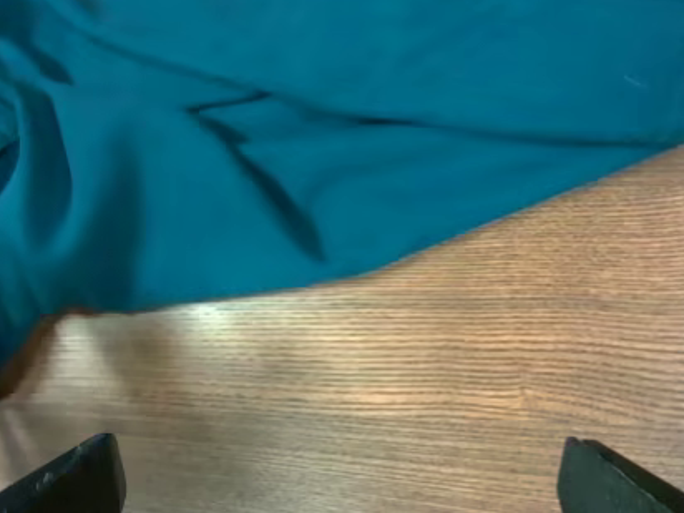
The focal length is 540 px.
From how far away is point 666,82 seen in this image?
22.8 cm

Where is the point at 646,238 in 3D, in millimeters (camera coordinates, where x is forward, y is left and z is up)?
(230, -133, 8)

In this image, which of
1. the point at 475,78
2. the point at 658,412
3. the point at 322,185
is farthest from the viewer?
the point at 322,185

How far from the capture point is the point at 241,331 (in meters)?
0.28

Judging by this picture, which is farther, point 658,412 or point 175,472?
point 175,472

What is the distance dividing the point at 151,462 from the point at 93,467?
22.9cm

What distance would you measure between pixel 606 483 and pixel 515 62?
0.22 metres

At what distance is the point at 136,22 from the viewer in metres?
0.32

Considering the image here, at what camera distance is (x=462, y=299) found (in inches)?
9.87

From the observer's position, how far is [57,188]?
28.2 centimetres

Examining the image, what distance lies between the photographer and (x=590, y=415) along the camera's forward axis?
8.94 inches

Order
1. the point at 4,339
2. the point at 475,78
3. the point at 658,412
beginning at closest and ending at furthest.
the point at 658,412
the point at 475,78
the point at 4,339

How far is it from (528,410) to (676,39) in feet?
0.57

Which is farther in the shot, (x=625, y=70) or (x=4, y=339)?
(x=4, y=339)

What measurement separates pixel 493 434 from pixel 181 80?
0.25 metres

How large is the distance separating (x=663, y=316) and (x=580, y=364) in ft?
0.13

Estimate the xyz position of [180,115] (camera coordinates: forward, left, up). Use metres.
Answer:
(0.289, 0.086, 0.075)

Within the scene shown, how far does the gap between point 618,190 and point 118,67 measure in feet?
0.90

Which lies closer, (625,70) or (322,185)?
(625,70)

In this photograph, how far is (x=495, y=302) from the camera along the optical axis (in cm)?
24.6

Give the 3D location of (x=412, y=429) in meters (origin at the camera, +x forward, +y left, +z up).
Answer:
(0.249, -0.033, -0.081)

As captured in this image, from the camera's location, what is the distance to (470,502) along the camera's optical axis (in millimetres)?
237

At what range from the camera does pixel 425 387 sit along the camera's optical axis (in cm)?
25.0
